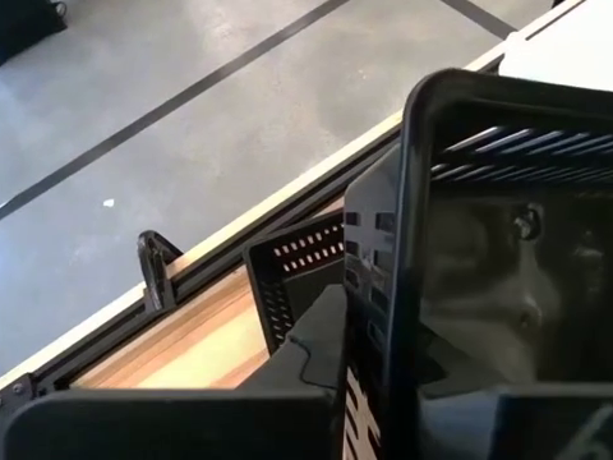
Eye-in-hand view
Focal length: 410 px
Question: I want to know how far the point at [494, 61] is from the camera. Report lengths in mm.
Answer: 416 mm

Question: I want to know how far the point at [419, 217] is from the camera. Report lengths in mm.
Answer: 68 mm

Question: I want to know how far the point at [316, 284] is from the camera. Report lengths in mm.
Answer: 351 mm

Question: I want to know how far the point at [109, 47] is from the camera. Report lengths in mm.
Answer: 2145 mm

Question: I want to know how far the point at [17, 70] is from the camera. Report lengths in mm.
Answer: 2222 mm

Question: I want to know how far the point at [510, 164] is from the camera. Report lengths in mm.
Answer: 122 mm

